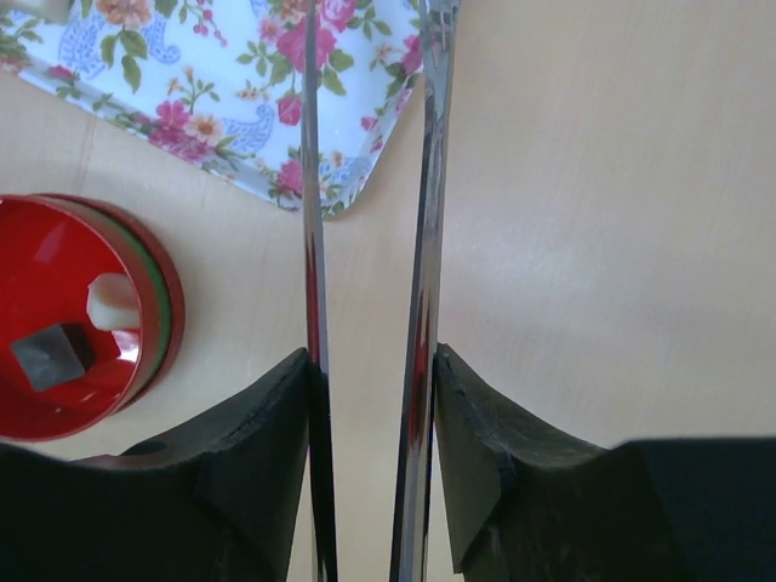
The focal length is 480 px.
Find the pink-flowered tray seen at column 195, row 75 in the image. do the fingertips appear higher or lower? lower
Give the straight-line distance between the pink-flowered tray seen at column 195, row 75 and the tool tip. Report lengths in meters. roughly 0.165 meters
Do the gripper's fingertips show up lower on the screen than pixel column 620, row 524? no
